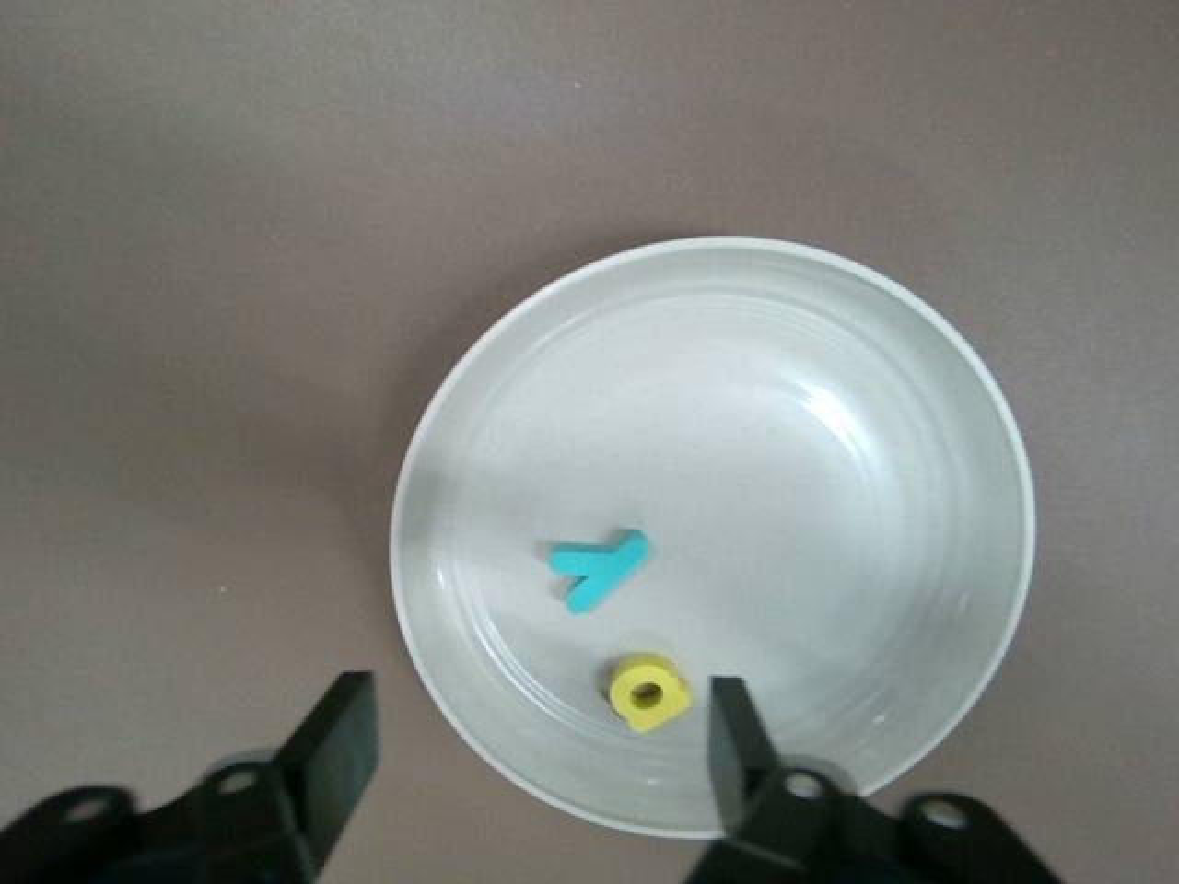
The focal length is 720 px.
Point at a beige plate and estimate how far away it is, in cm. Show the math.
Position in the image: (829, 479)
Opposite edges: (398, 621), (1022, 445)
Apparent span = sqrt((1022 - 398)^2 + (621 - 445)^2) = 648 px
Real span: about 19.6 cm
Depth = focal length * real span / apparent span = 720 * 19.6 / 648 = 21.8 cm
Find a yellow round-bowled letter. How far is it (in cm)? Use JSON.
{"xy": [647, 693], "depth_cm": 25.4}
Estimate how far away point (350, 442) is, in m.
0.238
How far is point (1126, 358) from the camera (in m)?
0.231
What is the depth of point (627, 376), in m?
0.225
